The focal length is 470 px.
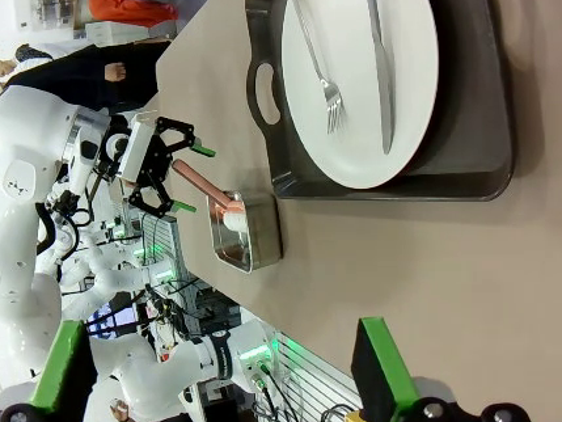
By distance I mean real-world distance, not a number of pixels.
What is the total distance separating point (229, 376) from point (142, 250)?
211.1cm

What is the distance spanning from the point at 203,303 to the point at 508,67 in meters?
2.199

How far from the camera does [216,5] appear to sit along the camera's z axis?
2.621 feet

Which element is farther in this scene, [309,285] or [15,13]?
[15,13]

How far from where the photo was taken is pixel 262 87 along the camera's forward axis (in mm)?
692

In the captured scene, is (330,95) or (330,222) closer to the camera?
(330,95)

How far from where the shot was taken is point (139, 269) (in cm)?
229.5

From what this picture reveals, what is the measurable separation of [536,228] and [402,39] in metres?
0.193

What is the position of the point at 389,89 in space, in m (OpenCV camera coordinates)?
(0.101, -0.111, 0.421)

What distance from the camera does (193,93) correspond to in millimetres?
998

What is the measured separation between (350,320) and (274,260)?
0.178 metres

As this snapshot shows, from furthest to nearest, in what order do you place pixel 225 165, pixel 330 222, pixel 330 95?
pixel 225 165 > pixel 330 222 > pixel 330 95

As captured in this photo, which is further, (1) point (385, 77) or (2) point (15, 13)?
(2) point (15, 13)

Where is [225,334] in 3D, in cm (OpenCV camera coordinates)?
(-13.8, 31.9, 118.8)

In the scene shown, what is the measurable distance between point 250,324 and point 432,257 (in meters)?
0.876

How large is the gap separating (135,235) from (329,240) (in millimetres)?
3265

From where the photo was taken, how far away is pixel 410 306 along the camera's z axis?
47.1 centimetres

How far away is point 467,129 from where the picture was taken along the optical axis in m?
0.367

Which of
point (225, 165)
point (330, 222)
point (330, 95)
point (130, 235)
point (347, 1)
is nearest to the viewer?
point (347, 1)

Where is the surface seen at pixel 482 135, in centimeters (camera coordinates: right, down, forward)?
(16.1, -5.9, 35.2)

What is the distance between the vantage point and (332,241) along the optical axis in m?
0.592

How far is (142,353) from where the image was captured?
1.102 meters

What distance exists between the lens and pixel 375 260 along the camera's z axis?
0.516 meters
